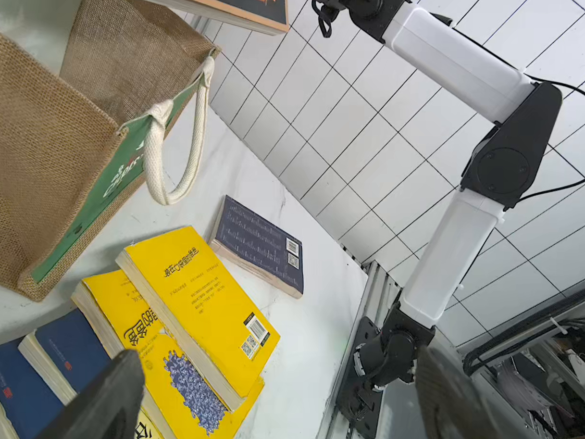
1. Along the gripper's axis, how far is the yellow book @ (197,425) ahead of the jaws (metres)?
The yellow book @ (197,425) is 0.116 m ahead.
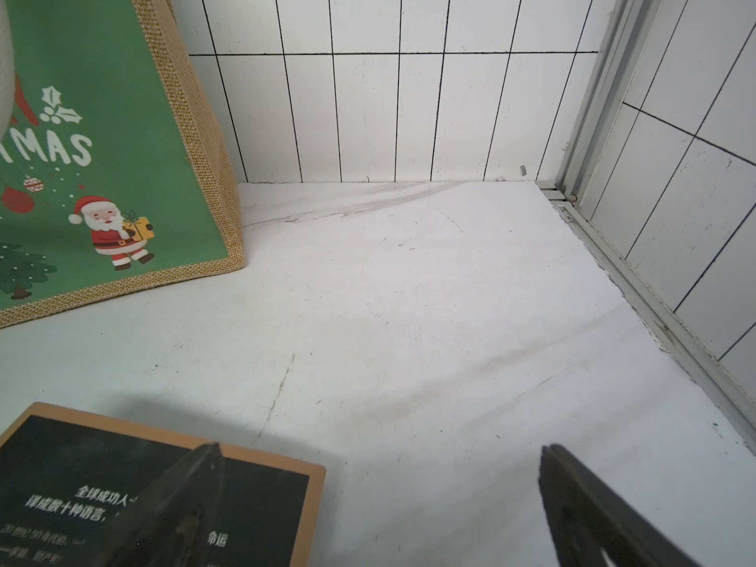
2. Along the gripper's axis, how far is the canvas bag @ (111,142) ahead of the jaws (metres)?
The canvas bag @ (111,142) is 0.176 m ahead.
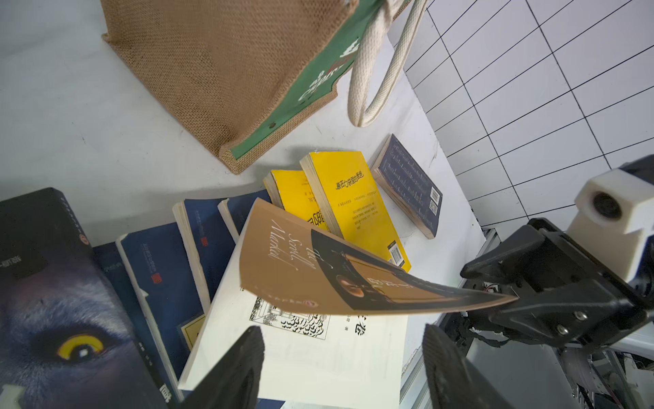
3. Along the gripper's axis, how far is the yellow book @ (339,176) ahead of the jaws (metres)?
The yellow book @ (339,176) is 0.249 m ahead.
